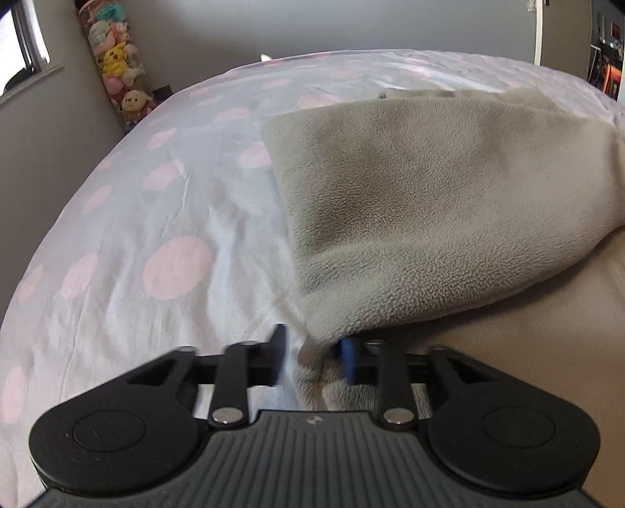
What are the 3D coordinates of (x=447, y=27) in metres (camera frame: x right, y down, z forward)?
(0.775, -1.351, 1.147)

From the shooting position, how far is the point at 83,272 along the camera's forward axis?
25.9cm

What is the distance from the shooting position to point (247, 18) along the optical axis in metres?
1.170

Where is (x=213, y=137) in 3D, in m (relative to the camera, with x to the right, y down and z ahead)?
(-0.154, -0.187, 0.400)

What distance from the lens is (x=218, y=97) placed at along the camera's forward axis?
57.2 cm

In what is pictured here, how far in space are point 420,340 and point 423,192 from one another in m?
0.099

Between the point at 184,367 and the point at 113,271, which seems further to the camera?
the point at 113,271

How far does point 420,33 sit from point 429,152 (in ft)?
5.476

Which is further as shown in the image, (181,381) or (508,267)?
(508,267)

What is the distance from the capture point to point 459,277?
135 mm

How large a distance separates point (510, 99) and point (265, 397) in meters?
0.436

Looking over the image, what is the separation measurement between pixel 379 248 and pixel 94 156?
5.606ft

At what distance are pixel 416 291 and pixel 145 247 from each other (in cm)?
25.7

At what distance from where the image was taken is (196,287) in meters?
0.217

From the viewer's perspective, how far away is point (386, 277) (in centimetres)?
13.8

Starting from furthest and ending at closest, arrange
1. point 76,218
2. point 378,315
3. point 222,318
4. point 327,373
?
point 76,218 > point 222,318 > point 327,373 > point 378,315

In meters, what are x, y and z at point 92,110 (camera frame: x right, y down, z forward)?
(-1.245, -0.839, 1.117)

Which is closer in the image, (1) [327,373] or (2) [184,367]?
(2) [184,367]

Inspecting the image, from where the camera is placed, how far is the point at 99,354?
0.617 ft

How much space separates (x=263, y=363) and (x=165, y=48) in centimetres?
192.3

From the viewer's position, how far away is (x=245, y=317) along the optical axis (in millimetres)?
194

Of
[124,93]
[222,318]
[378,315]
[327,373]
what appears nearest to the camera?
[378,315]

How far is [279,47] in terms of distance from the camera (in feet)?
4.351
